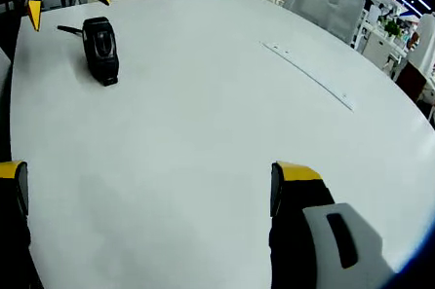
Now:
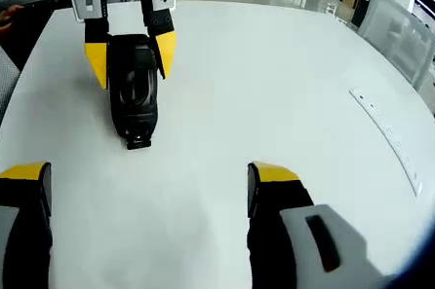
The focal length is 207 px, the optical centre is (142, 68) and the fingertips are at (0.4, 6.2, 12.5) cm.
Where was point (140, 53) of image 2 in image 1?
[104, 24]
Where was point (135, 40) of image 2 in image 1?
[99, 19]
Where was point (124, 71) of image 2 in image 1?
[96, 33]
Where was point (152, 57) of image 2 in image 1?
[111, 33]
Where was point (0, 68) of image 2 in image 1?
out of view
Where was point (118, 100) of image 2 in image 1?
[93, 54]
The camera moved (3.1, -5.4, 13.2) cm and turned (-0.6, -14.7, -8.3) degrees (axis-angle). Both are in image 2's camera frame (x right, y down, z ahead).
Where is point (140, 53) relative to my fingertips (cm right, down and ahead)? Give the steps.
In image 1: (104, 24)
Lens distortion: too large to triangulate
Depth by eye ≈ 18.0 cm
Right of the camera = (x - centre x) * depth / focal length = (140 - 142) * 18.0 / 207 = -0.2 cm
Down from the camera = (y - centre y) * depth / focal length = (53 - 68) * 18.0 / 207 = -1.3 cm
Offset = (right, down, depth) - fingertips = (-0.2, -1.3, 18.0) - (0.4, 6.2, 12.5) = (-0.6, -7.5, 5.5) cm
Between the fingers? no
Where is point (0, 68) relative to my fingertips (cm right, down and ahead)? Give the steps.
In image 1: out of view, so can't triangulate
Depth by eye ≈ 25.5 cm
Right of the camera ≈ -21.1 cm
Down from the camera ≈ 0.0 cm
Offset = (right, down, depth) - fingertips = (-21.1, 0.0, 25.5) - (0.4, 6.2, 12.5) = (-21.5, -6.2, 13.0) cm
Between the fingers? no
